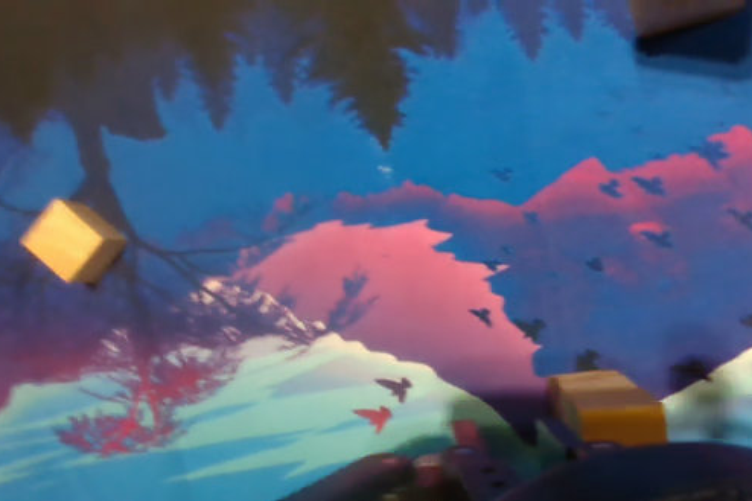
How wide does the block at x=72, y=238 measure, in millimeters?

~41 mm

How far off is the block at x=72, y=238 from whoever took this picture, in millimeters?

~348 mm

